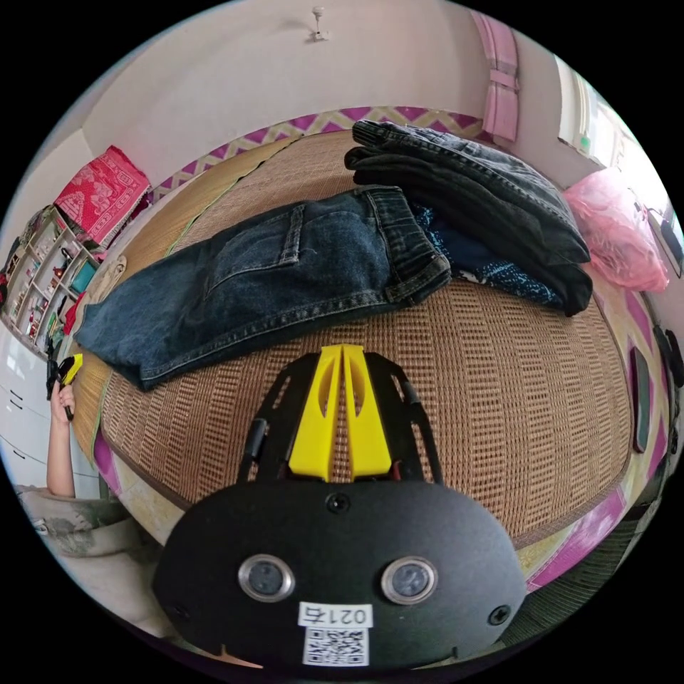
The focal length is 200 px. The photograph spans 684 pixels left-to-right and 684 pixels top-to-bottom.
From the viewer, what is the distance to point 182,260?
0.355 meters
